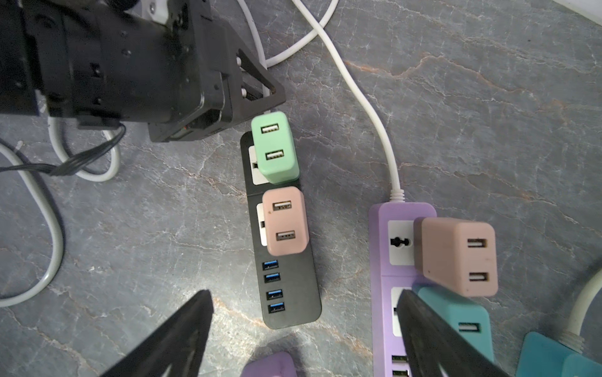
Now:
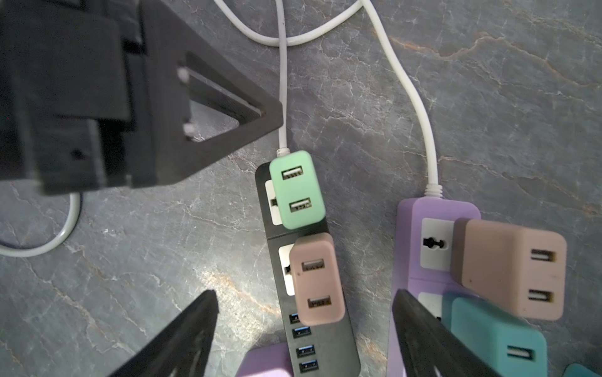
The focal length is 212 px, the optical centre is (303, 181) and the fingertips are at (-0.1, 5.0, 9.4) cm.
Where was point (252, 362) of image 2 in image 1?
[249, 374]
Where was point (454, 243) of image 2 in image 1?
[415, 239]
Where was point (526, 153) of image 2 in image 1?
[472, 153]
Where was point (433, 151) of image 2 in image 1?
[393, 159]
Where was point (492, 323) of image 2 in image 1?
[446, 306]
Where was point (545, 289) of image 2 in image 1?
[482, 270]
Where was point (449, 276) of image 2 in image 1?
[415, 269]
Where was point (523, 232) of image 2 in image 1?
[459, 225]
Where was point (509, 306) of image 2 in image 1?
[457, 288]
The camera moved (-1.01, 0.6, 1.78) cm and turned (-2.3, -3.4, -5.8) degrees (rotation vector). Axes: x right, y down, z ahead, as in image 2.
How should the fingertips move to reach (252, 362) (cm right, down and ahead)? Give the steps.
In image 1: (249, 374)
Lens distortion: small
With the camera's turn undone = (249, 374) rotated by (2.3, 3.4, 5.8) degrees = (246, 351)
Shift in y = 351 − 362 = -11 px
Pixels from centre = 351 − 181 = 170 px
Depth = (focal length × move down − pixels from centre × move ahead) ÷ shift = (212 × 0.6 − 170 × 1.78) ÷ (-11) = (127.2 − 302.6) ÷ (-11) = -175.4 ÷ (-11) = 15.9 cm
Right of the camera ≈ -3.9 cm
Down from the camera ≈ 12.7 cm
From the fingertips = (right, down, depth) − fingertips = (-3.9, 12.7, 15.9) − (-0.1, 5.0, 9.4) = (-3.8, 7.7, 6.5) cm
Would closing now pinch that exact spot? no
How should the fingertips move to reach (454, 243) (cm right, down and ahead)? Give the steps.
In image 1: (415, 239)
Lens distortion: small
With the camera's turn undone = (415, 239) rotated by (2.3, 3.4, 5.8) degrees = (424, 244)
Shift in x = 424 − 454 = -30 px
Pixels from centre = 424 − 303 = 121 px
Depth = (focal length × move right − pixels from centre × move ahead) ÷ shift = (212 × (-1.01) − 121 × 1.78) ÷ (-30) = (-214.12 − 215.38) ÷ (-30) = -429.5 ÷ (-30) = 14.3 cm
Right of the camera ≈ 10.2 cm
Down from the camera ≈ 3.9 cm
From the fingertips = (right, down, depth) − fingertips = (10.2, 3.9, 14.3) − (-0.1, 5.0, 9.4) = (10.3, -1.1, 4.9) cm
Would closing now pinch that exact spot? no
